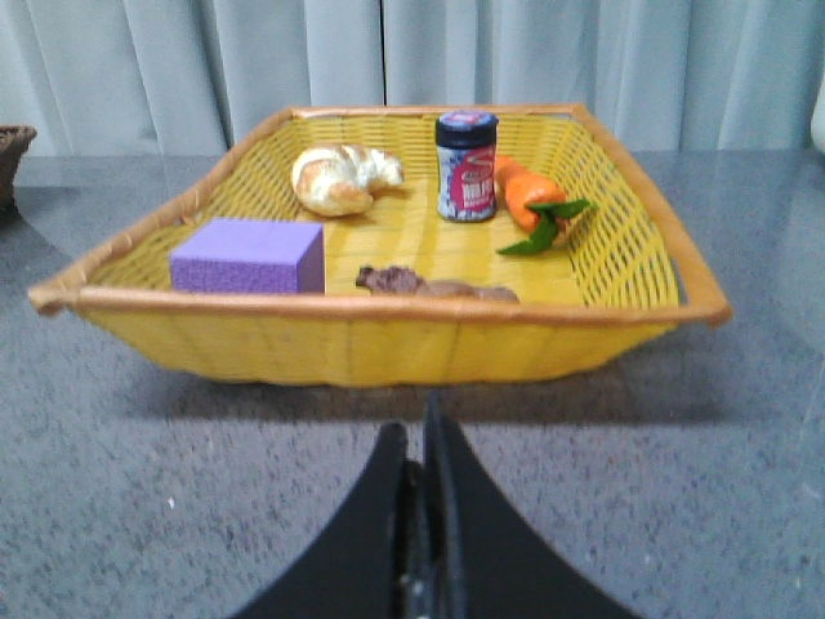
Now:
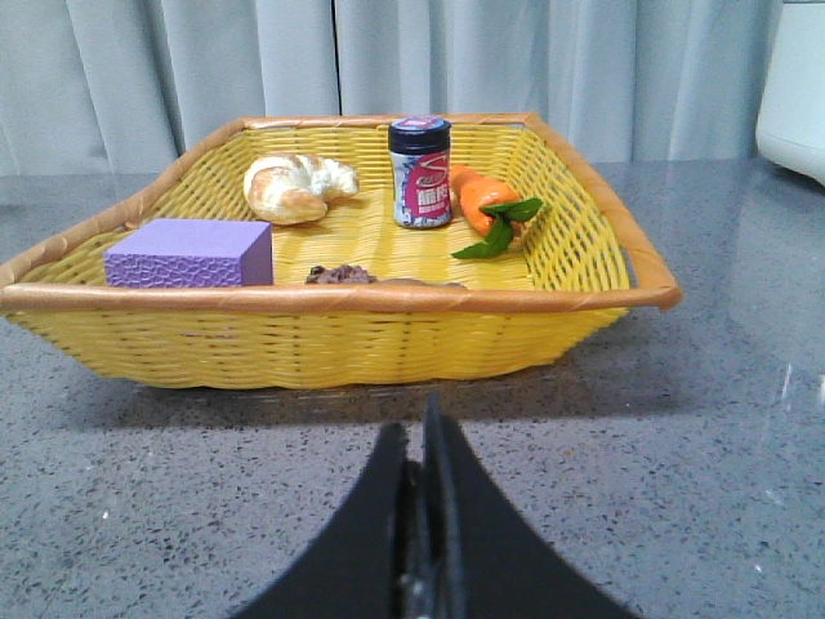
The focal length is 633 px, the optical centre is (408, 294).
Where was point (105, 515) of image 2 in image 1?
[170, 502]
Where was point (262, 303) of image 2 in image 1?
[319, 313]
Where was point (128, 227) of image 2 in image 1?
[185, 221]
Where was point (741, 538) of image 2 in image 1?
[782, 553]
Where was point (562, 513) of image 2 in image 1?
[604, 521]
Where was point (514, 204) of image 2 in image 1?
[561, 203]
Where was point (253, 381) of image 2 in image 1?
[306, 378]
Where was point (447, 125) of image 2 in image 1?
[494, 121]
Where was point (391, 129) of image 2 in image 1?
[437, 124]
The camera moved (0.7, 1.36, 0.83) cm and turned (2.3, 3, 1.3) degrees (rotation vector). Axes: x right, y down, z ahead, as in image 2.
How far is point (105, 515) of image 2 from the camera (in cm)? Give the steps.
Same point in image 1: (170, 502)
Lens distortion: small
With the camera's turn undone = (170, 502) rotated by (-2.3, -3, -1.3) degrees = (133, 541)
Shift in x = 133 - 105 = 28 px
Pixels from centre = 133 - 408 = -275 px
Depth = (focal length · move right - pixels from centre · move ahead) / shift = (633 · 0.7 - (-275) · 0.83) / 28 = (443.1 - (-228.25)) / 28 = 671.35 / 28 = 24.0 cm
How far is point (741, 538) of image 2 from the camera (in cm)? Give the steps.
Same point in image 1: (782, 553)
Lens distortion: small
With the camera's turn undone = (782, 553) rotated by (-2.3, -3, -1.3) degrees = (750, 567)
Shift in y = 567 - 538 = 29 px
Pixels from centre = 567 - 294 = 273 px
Depth = (focal length · move down - pixels from centre · move ahead) / shift = (633 · 1.36 - 273 · 0.83) / 29 = (860.88 - 226.59) / 29 = 634.29 / 29 = 21.9 cm
